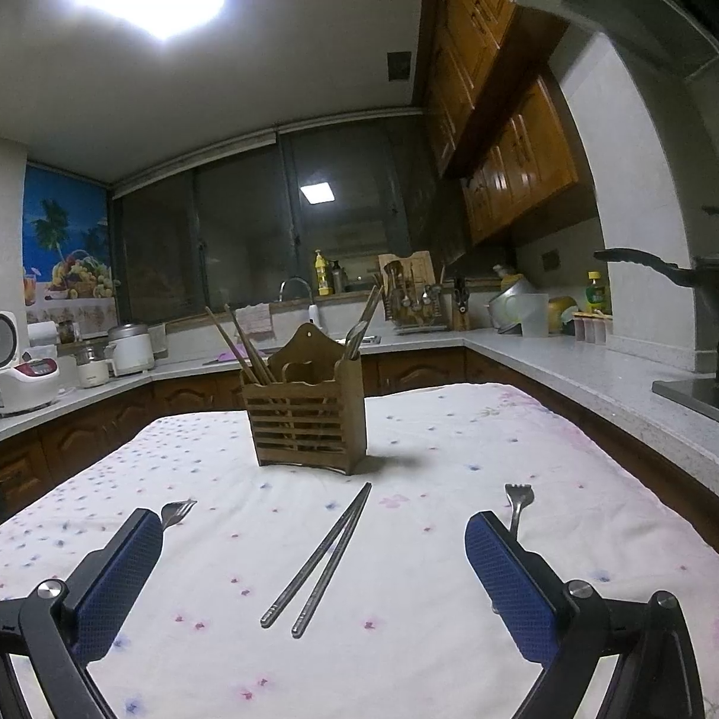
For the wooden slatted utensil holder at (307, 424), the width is 15.8 centimetres.
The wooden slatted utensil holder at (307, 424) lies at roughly 45.1 centimetres from the camera.
